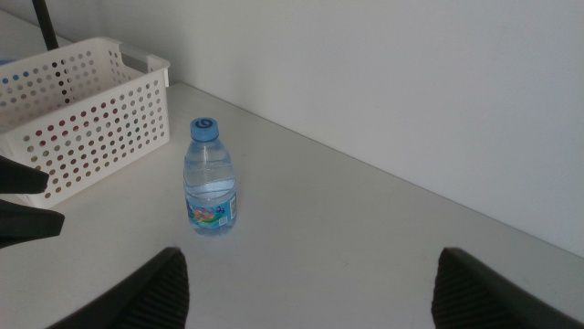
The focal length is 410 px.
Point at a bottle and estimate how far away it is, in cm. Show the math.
Position in the image: (210, 174)
Opposite edges: (183, 176), (234, 176)
Size in the image = 234 - 183 = 51 px
Physical size ≈ 6.3 cm
Distance from the camera = focal length · physical size / size in the image = 410 · 6.3 / 51 = 50.6 cm
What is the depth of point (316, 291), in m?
0.498
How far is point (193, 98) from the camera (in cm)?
85.1
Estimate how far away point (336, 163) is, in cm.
70.3
